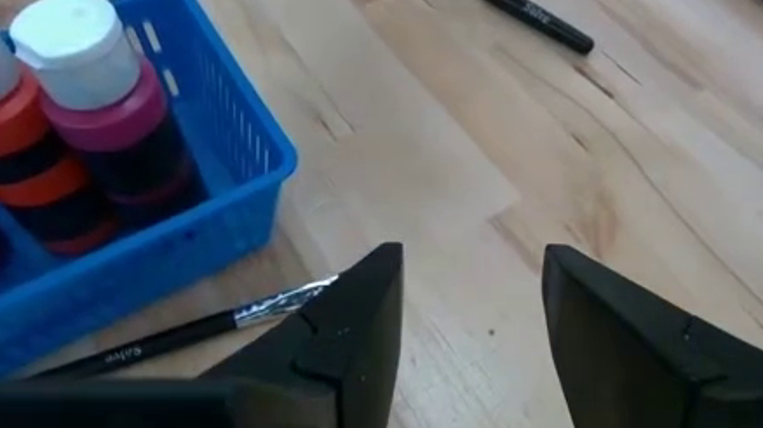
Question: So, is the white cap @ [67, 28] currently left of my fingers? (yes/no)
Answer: Yes

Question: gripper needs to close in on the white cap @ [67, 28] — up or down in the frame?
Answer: up

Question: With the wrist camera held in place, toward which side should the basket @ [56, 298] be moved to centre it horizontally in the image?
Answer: right

